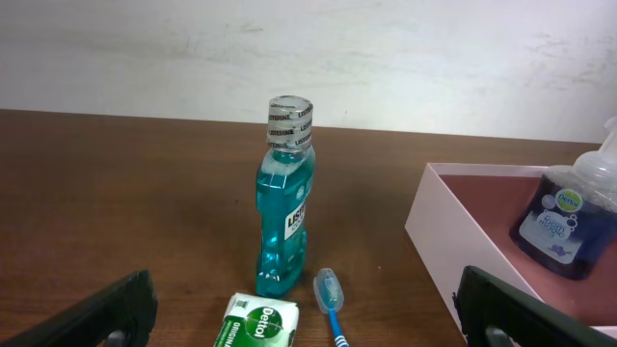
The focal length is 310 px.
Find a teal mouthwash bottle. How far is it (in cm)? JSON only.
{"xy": [285, 197], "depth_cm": 22.3}
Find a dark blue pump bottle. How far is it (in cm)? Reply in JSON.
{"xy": [569, 217], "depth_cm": 31.6}
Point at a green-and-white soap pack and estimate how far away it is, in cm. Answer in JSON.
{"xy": [256, 326], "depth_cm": 22.6}
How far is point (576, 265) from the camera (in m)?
0.32
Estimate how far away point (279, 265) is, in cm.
25.9
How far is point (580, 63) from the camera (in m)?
0.60
